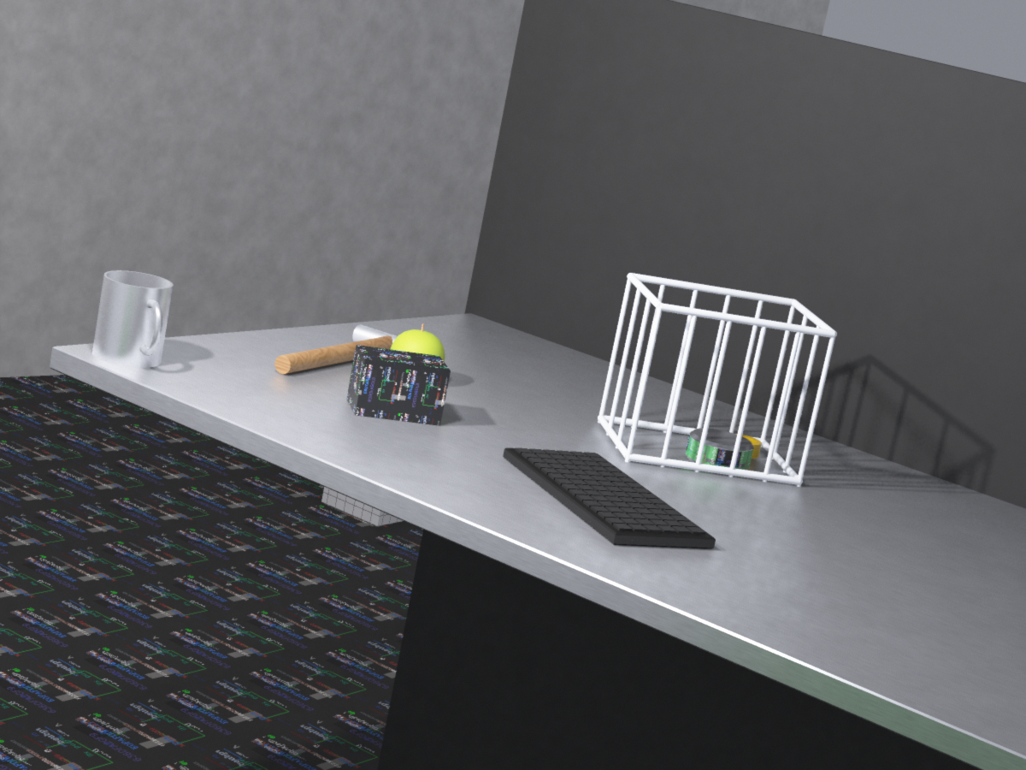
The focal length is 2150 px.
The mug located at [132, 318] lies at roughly 269 cm from the camera.
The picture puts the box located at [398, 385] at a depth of 269 cm.
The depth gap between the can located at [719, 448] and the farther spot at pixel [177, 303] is 315 cm.
